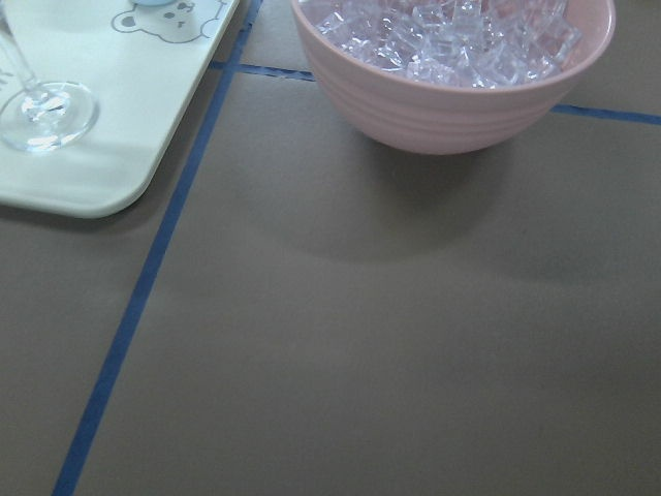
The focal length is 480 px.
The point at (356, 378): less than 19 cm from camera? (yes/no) No.
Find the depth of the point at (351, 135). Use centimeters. 35.4
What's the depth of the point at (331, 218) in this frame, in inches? 12.4
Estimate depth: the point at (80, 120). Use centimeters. 34.8
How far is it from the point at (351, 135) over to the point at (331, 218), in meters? 0.077
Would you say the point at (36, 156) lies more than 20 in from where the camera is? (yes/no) No.
